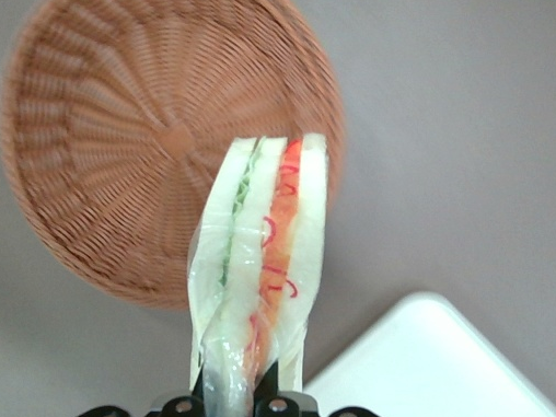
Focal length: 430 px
Query: What distance separates the spot at pixel column 102, row 69 from the spot at pixel column 42, row 392? Report lengths in centimetres.
Result: 35.4
Query: which is nearer, the spot at pixel column 42, row 392 or the spot at pixel column 259, row 206
Result: spot at pixel column 259, row 206
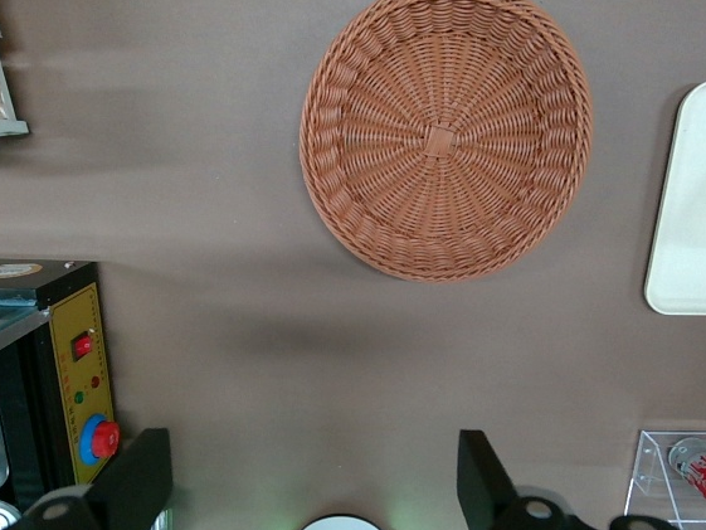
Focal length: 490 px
Query: What distance separates the spot at pixel column 520, row 384 from the spot at pixel column 207, row 491? Report lengths in centimetres.
Result: 45.4
Query: which is nearer, the spot at pixel column 151, row 351 or the spot at pixel column 54, row 61
Result: spot at pixel column 54, row 61
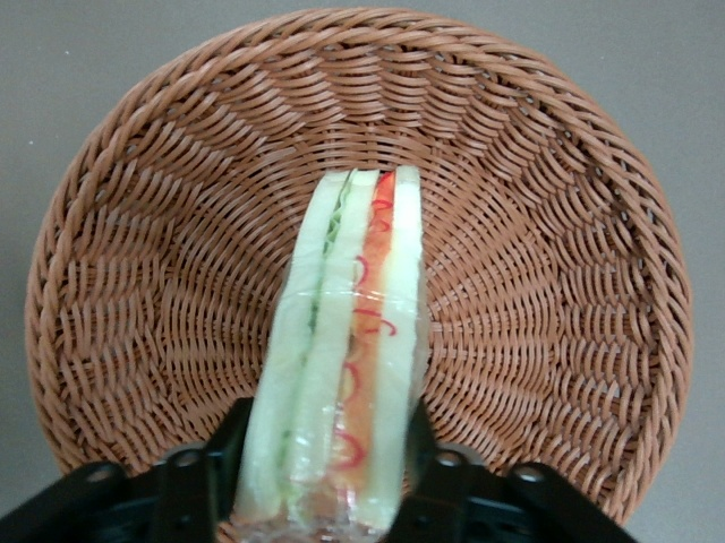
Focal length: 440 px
Query: What distance separates the spot at pixel column 43, row 438 from the spot at pixel column 416, row 200? Report lengths in centimetres.
Result: 25.6
Query: which is nearer, the spot at pixel column 417, row 491 or the spot at pixel column 416, row 200
Result: spot at pixel column 417, row 491
